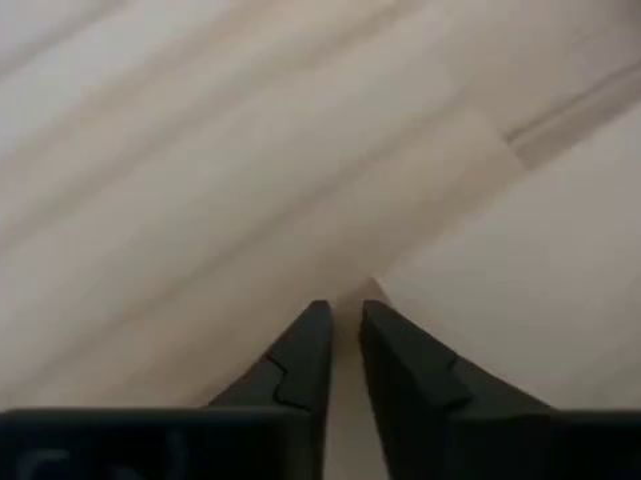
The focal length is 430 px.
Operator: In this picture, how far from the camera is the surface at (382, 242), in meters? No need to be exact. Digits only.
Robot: 0.11
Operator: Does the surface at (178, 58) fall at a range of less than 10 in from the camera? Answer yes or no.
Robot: yes
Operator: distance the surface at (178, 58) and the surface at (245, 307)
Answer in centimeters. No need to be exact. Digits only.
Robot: 8
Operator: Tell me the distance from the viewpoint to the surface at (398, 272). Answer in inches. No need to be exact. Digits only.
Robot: 4
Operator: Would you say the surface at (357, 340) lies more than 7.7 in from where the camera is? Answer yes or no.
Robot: no
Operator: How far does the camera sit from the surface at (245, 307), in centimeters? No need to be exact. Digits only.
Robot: 11
